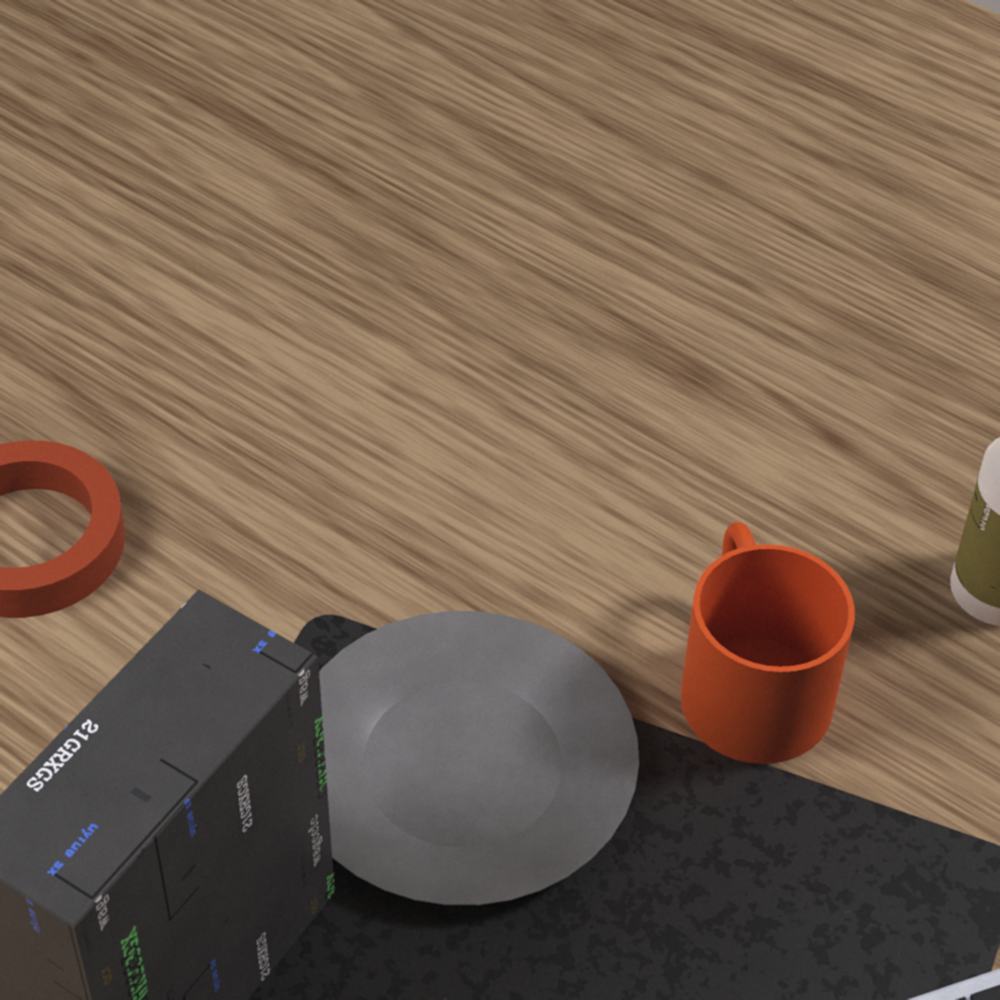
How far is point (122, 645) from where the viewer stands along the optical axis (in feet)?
3.945

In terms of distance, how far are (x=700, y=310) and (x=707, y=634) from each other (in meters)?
0.319

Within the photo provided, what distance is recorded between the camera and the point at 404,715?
3.842 ft

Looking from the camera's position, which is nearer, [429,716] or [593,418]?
[429,716]

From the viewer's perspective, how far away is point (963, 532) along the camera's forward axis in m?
1.211

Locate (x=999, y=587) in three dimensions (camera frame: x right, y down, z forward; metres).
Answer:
(0.265, 0.046, 1.199)

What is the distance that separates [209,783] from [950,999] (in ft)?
1.238

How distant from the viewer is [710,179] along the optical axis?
57.19 inches

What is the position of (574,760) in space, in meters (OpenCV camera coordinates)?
(0.038, 0.133, 1.151)

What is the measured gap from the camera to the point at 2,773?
3.768ft

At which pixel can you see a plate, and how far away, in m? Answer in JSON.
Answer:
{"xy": [472, 757], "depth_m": 1.155}

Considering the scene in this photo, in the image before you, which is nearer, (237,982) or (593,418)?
(237,982)

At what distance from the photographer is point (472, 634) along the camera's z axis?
1.195 meters

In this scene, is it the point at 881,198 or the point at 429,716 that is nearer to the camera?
the point at 429,716

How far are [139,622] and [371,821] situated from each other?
0.600ft

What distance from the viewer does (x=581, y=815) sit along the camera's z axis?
1.125m

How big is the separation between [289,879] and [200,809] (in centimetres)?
13.3

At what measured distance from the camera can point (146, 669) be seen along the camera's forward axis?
95.0cm
